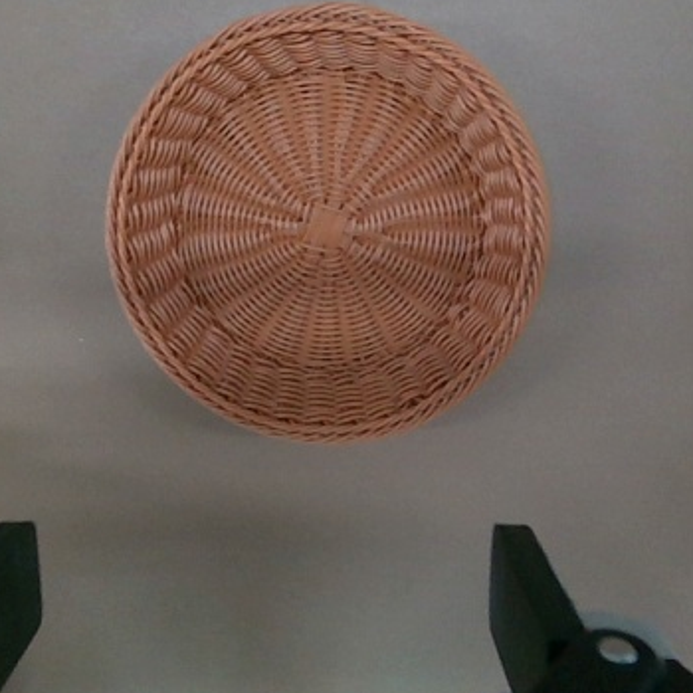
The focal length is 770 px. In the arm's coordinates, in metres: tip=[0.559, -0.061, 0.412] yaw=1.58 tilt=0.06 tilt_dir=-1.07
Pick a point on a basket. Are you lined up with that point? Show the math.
Basket: pixel (327, 220)
Where the gripper would land: (337, 254)
Offset right in the picture ≈ -0.008 m
Offset up in the picture ≈ 0.025 m
Picture right, in the arm's axes = (cos(yaw), sin(yaw)) = (cos(1.58), sin(1.58)) = (-0.009, 1.000)
Picture up, in the arm's axes = (-sin(yaw), cos(yaw)) = (-1.000, -0.009)
Move = offset right · picture right + offset up · picture up = -0.008 · (-0.009, 1.000) + 0.025 · (-1.000, -0.009) = (-0.025, -0.008) m
Target = tip + move = (0.559, -0.061) + (-0.025, -0.008) = (0.534, -0.069) m
Distance to move = √((-0.025)² + (-0.008)²) = 0.026 m
Lined up (within 0.02 m)? 0.026 ≥ 0.02, so no
